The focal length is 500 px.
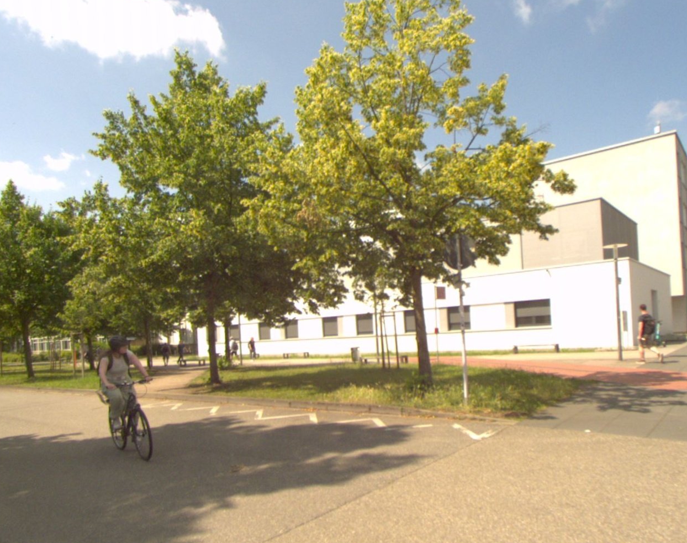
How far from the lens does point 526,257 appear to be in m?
30.1

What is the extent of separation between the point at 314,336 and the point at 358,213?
96.3 feet

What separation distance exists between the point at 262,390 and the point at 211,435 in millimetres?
4740

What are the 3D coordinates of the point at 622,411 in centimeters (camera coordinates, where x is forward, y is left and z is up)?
(821, -472, -236)

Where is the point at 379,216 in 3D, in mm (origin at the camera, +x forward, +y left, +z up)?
(9447, -676, 969)

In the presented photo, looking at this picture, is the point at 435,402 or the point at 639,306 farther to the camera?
the point at 639,306

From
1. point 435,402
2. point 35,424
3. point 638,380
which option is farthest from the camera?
point 638,380

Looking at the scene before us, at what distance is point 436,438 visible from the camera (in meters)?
7.03

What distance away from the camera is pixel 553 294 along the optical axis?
26.8 m

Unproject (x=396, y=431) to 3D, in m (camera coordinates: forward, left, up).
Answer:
(7.75, -0.86, -2.55)

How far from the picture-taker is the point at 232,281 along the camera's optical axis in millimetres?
15453

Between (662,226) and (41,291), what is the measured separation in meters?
42.8

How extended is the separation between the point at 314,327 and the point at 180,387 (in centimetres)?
2165

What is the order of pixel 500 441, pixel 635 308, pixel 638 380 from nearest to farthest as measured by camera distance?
pixel 500 441
pixel 638 380
pixel 635 308

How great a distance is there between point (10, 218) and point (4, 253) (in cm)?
211

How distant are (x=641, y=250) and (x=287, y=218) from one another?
4062cm

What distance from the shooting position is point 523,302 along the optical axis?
91.9 feet

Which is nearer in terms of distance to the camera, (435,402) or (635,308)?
(435,402)

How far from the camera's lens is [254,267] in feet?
47.0

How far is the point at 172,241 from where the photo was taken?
13.7 meters

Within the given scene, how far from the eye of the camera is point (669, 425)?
714 centimetres

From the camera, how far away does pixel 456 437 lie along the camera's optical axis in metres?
7.05
